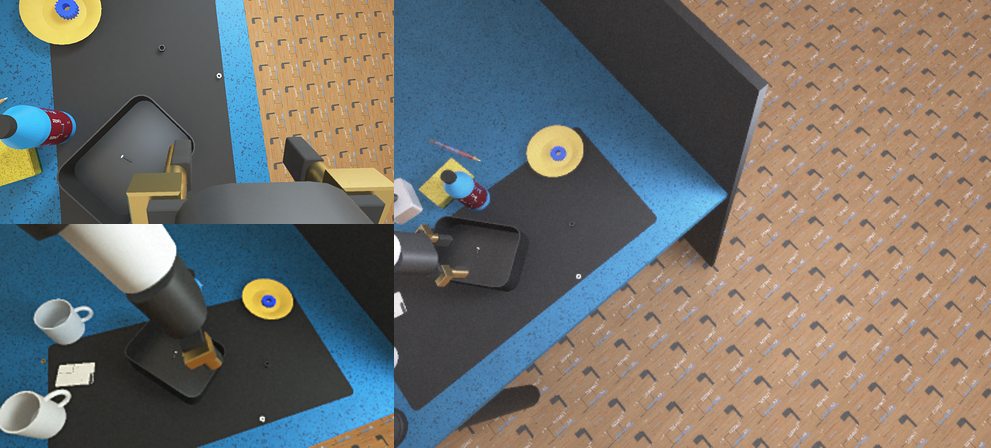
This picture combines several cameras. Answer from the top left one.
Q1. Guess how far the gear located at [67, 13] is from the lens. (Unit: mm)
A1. The camera is 408 mm from the gear located at [67, 13].

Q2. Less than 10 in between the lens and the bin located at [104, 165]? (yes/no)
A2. no

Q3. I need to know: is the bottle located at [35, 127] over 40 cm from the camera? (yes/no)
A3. no

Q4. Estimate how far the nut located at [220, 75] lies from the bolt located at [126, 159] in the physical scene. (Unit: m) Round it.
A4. Looks like 0.25 m.

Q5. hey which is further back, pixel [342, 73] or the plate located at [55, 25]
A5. Pixel [342, 73], it's more distant.

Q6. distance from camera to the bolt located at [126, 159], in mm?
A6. Its depth is about 411 mm.

